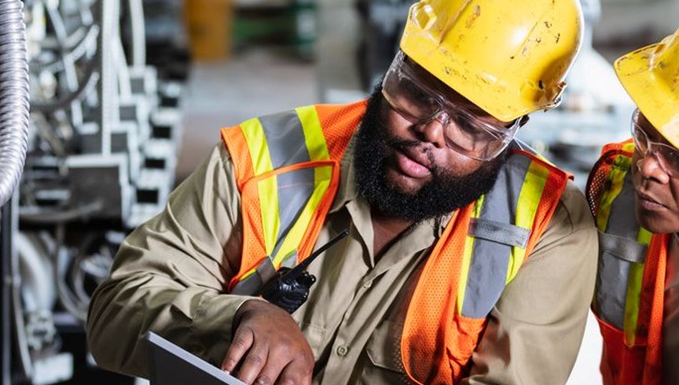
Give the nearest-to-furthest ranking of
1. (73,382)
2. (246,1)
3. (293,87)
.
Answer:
1. (73,382)
2. (293,87)
3. (246,1)

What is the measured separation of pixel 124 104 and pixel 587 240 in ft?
11.2

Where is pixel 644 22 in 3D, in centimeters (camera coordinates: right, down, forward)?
(251, -140, 1173)

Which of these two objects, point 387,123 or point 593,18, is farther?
point 593,18

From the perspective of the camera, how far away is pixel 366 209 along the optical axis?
8.48 feet

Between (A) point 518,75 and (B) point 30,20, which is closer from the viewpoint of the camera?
(A) point 518,75

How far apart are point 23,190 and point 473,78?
2.39 m

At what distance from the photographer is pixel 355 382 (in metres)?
2.53

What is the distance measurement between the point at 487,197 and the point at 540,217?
103 millimetres

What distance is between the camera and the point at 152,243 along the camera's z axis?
8.35ft

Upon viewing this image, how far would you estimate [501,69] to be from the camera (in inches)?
99.0

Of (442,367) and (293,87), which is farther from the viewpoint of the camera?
(293,87)

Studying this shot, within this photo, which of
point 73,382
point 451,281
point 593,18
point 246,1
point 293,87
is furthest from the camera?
point 246,1

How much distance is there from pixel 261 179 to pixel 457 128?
36 cm

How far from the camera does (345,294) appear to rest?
2533mm

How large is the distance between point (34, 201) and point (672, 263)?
2.59 metres

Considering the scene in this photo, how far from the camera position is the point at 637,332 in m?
2.61

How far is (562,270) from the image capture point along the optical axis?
8.20 feet

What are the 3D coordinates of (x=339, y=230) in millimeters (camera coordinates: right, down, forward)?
(1, 70, 2604)

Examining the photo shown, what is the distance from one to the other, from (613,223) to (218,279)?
2.41 ft

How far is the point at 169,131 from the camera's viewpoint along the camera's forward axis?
267 inches

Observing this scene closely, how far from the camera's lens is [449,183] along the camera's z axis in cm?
250

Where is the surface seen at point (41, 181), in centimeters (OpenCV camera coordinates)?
(-100, -4, 474)
